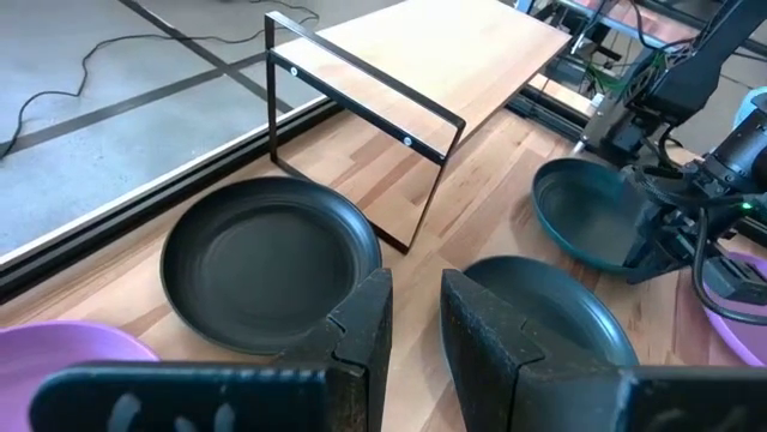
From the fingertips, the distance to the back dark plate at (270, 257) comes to 30 cm.
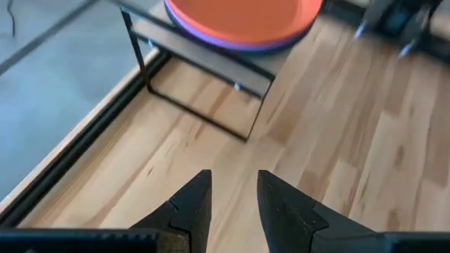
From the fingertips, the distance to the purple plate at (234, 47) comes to 20 cm.
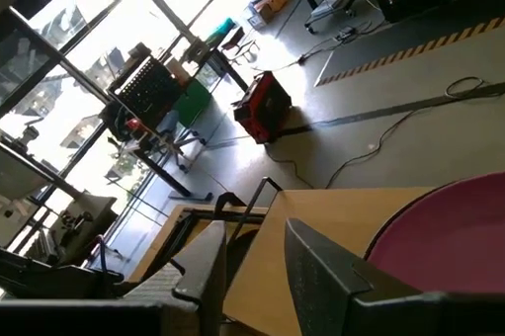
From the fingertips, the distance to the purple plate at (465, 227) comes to 26 cm.
